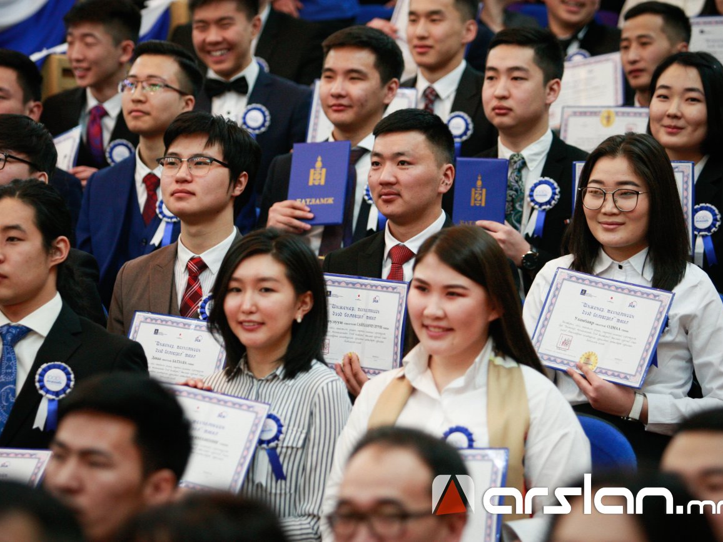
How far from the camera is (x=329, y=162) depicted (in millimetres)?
10039

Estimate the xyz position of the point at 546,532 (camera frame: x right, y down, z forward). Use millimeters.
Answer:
(386, 548, 4364)

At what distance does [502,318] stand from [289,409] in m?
0.84

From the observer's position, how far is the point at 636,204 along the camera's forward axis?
802 centimetres

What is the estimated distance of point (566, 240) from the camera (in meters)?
8.53

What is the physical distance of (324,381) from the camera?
7.02 m

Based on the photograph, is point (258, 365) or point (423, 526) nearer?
point (423, 526)

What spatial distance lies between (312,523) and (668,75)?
13.7 ft

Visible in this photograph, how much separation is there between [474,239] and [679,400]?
1429 mm

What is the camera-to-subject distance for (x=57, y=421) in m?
7.10

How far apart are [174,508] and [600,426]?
2.97m

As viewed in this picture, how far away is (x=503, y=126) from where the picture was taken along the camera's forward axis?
428 inches

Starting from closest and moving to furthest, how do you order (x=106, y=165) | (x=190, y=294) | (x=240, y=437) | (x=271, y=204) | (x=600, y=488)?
(x=600, y=488)
(x=240, y=437)
(x=190, y=294)
(x=271, y=204)
(x=106, y=165)

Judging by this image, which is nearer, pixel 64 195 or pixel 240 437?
pixel 240 437

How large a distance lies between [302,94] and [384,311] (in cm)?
494

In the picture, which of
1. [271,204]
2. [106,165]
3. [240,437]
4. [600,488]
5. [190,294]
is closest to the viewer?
[600,488]

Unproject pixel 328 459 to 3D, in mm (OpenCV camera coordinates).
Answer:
(-110, 620, 6851)

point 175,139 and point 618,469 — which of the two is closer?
point 618,469

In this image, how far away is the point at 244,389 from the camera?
718 cm

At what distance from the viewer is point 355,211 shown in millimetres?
10469

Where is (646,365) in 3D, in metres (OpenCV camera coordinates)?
(1.01, 0.33, 7.38)

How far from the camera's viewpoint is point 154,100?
11856 millimetres

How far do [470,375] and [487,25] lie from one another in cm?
956
